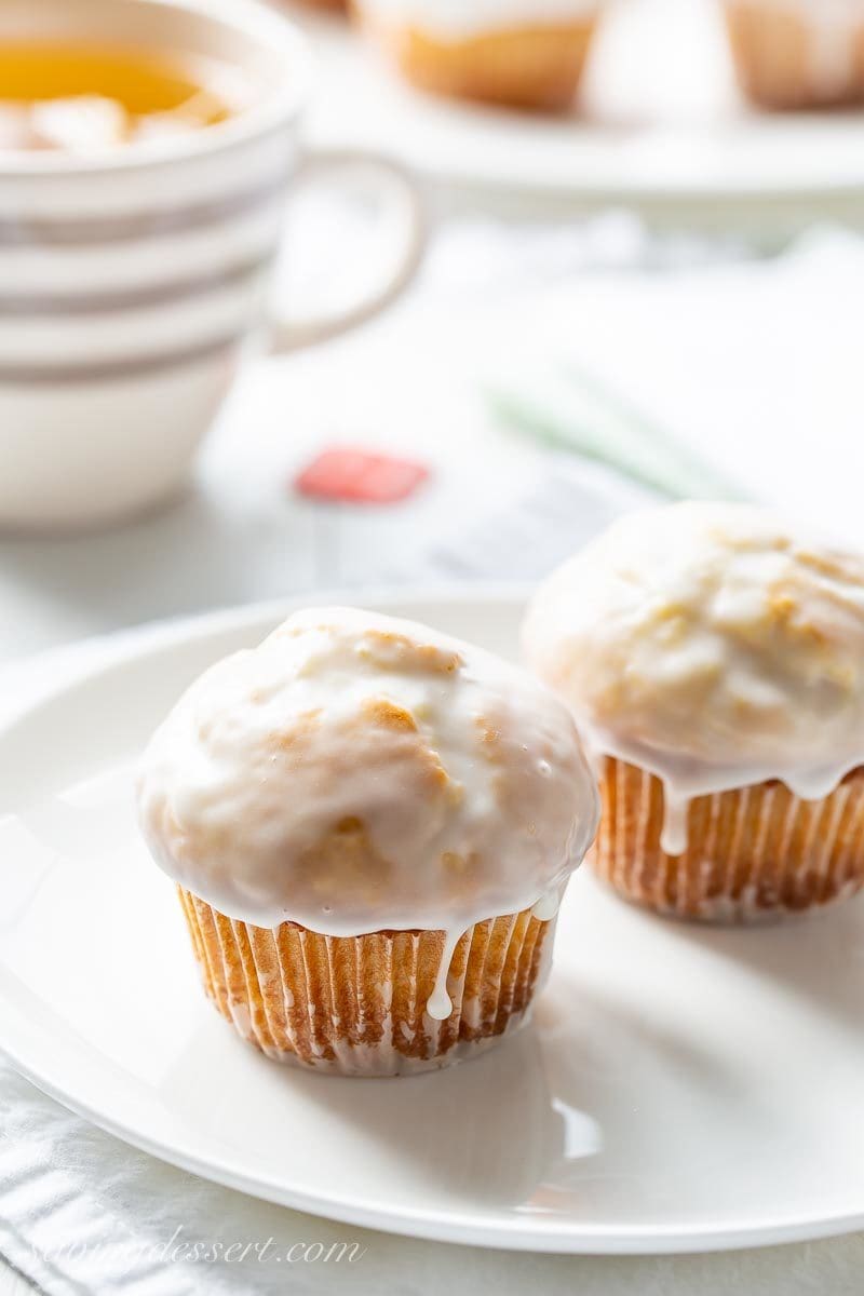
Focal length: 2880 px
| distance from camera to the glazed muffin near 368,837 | 458 mm. |
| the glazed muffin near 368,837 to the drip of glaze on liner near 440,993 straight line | 31 mm. |
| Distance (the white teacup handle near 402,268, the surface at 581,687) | 197 mm. |
